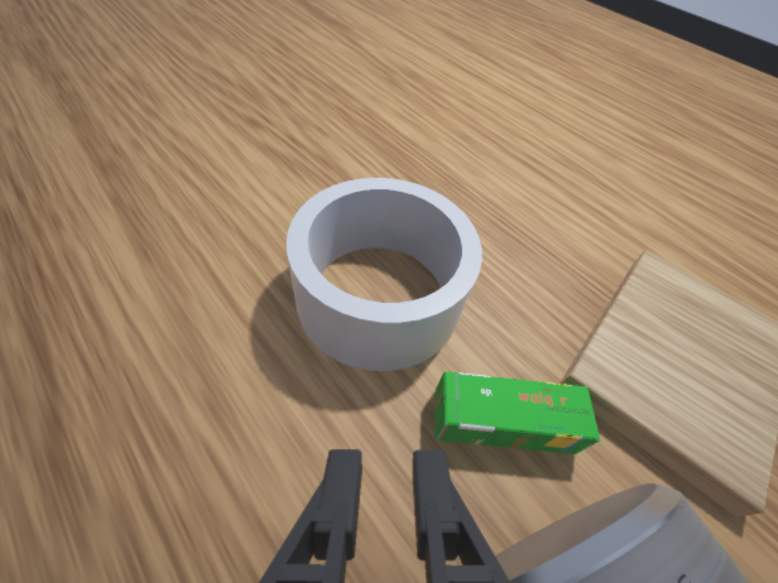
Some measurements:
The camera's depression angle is 54°.
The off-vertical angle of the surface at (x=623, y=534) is 45°.
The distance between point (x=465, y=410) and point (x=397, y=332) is 44 mm.
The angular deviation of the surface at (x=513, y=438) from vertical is 0°.
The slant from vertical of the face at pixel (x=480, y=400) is 90°.
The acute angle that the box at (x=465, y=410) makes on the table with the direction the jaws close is 4°.
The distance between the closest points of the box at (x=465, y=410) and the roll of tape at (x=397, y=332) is 16 mm.
